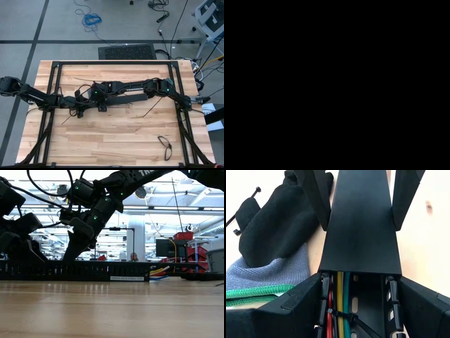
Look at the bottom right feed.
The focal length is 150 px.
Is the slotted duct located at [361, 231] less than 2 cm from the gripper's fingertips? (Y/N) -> N
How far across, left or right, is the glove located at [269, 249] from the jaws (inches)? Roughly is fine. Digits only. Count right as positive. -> -3
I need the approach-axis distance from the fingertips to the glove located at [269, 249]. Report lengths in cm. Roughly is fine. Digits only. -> 5
